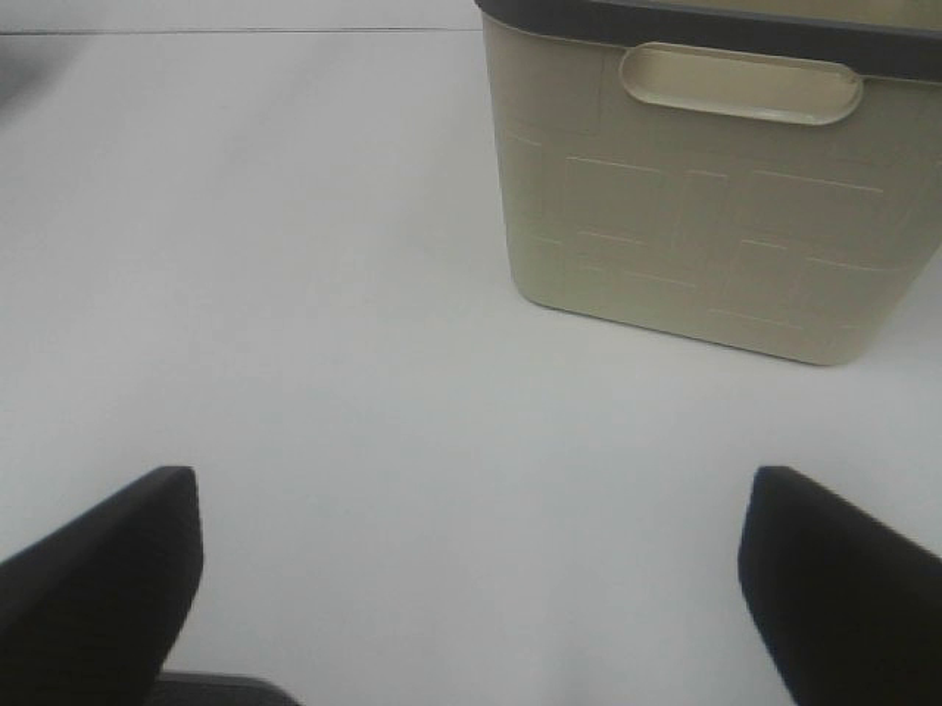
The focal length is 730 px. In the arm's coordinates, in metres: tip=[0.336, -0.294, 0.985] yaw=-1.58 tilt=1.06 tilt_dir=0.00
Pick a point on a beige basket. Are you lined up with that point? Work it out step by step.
Beige basket: at (692, 221)
Where the gripper would land, going straight down: below the image
Offset right in the image ≈ 0.112 m
Offset up in the image ≈ 0.220 m
Image right, in the arm's axes = (cos(yaw), sin(yaw)) = (cos(-1.58), sin(-1.58)) = (-0.009, -1.000)
Image up, in the arm's axes = (-sin(yaw), cos(yaw)) = (1.000, -0.009)
Move = offset right × image right + offset up × image up = 0.112 × (-0.009, -1.000) + 0.220 × (1.000, -0.009) = (0.219, -0.114) m
Goal = tip + move = (0.336, -0.294) + (0.219, -0.114) = (0.555, -0.408) m
Length of the move = √(0.219² + (-0.114)²) = 0.247 m
Lined up (within 0.02 m)? 0.247 ≥ 0.02, so no
